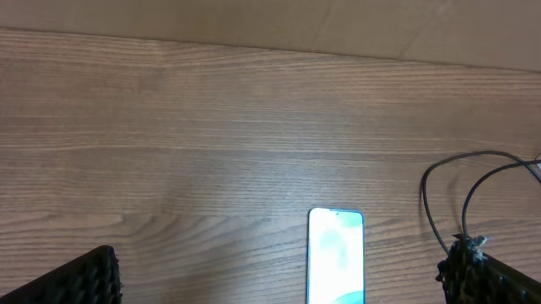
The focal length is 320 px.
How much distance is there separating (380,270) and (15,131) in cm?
51.2

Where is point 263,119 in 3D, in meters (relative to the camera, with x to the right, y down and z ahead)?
(-0.010, -0.047, 0.461)

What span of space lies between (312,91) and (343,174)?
0.433 ft

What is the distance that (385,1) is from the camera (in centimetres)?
40.2

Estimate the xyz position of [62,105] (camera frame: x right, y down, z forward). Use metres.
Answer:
(-0.279, -0.063, 0.427)

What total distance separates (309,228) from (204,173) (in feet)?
0.519

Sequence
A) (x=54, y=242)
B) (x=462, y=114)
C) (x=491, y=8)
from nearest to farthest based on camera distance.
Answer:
(x=54, y=242) < (x=491, y=8) < (x=462, y=114)

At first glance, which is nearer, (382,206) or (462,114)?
(382,206)

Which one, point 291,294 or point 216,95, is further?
point 216,95

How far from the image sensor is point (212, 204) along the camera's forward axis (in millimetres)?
420

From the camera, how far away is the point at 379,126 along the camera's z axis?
1.584ft

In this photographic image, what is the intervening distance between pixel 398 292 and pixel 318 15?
0.386 meters

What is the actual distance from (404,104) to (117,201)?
1.435ft

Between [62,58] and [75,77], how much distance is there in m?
0.036

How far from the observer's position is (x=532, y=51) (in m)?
0.499

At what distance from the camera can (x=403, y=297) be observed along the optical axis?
421 millimetres

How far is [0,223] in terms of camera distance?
38.0cm

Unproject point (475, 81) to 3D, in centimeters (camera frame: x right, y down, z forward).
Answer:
(34.5, -11.8, 52.9)

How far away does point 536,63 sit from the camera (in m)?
0.531

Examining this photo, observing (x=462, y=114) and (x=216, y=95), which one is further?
(x=462, y=114)

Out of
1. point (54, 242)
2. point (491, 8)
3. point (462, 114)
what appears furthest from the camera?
point (462, 114)

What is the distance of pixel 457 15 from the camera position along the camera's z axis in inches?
16.66

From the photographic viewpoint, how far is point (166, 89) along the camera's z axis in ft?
1.485
